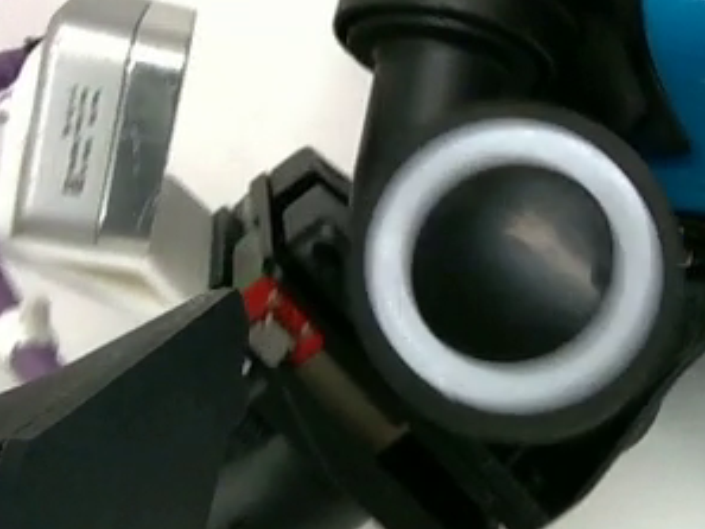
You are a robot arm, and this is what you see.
- In this picture, how far from the camera is the black-and-white wheel located at column 516, row 266?
- approx. 0.152 m
- At what distance from the camera does point column 670, row 459 appear?
- approx. 0.326 m
- What's the depth to point column 634, row 321?
- approx. 0.144 m
- Point column 300, row 525 or point column 164, row 451: which one is nearer the camera?
- point column 164, row 451
- point column 321, row 447 further than 0.46 m from cam
True or false?
- false
- Find the depth of point column 361, row 262.
- approx. 0.159 m
- please estimate depth for point column 22, row 207
- approx. 0.178 m
- Roughly how far is point column 634, row 321 from the black-and-white wheel located at column 516, row 266 in the actual scene?
- approx. 0.021 m
